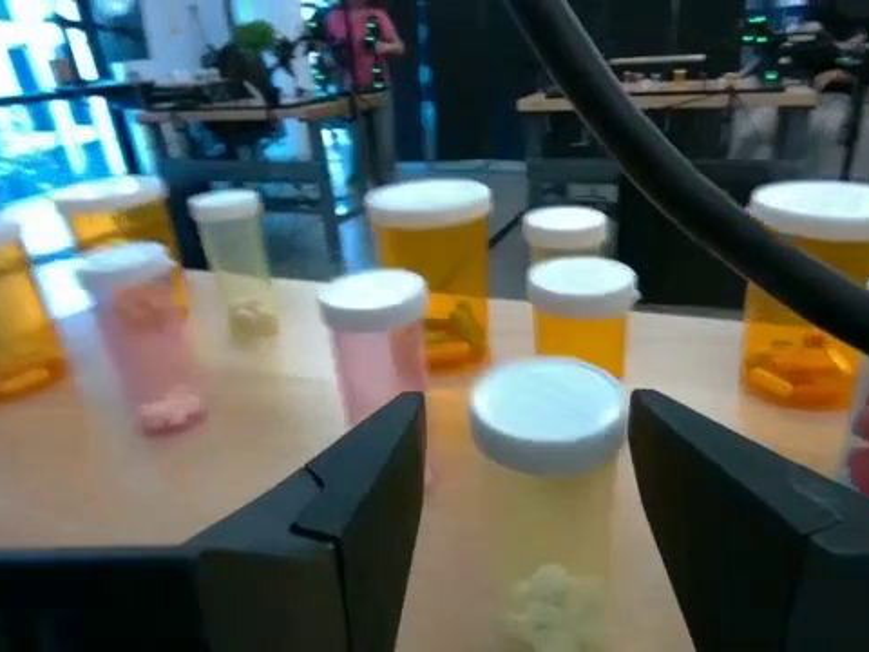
Query: Euclidean distance, fingertips → the pale yellow-green bottle at 542,435?
Result: 0.010 m
